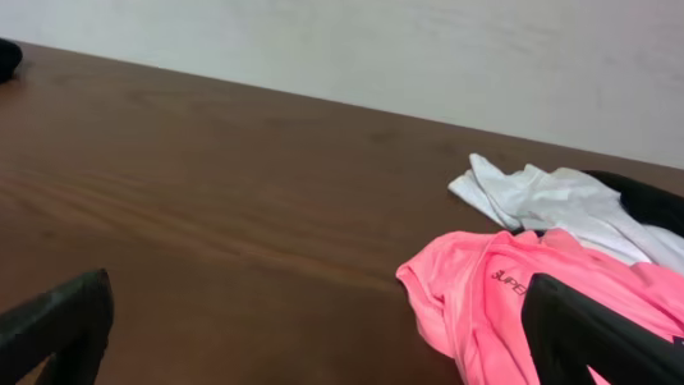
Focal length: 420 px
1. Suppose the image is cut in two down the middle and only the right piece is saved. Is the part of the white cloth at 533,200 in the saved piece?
Yes.
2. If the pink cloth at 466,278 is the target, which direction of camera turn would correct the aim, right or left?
Right.
